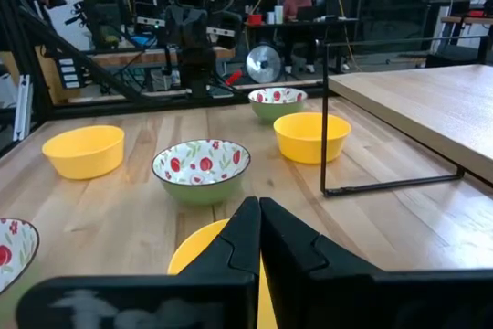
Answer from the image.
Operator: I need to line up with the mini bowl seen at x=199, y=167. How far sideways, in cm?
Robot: Left by 6 centimeters.
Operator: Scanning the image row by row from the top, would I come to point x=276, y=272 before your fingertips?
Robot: No.
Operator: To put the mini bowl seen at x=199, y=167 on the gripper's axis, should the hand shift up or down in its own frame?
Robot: Down.
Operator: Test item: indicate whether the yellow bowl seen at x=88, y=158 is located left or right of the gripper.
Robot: Left.
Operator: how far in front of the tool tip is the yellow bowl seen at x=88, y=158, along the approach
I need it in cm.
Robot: ~31 centimeters.
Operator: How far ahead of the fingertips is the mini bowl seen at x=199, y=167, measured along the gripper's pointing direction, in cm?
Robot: ~29 centimeters.
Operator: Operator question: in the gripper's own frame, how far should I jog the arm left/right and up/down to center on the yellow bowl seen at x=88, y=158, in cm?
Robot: Left by 22 centimeters, then down by 9 centimeters.
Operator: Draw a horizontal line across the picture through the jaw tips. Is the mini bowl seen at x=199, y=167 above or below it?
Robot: Above.
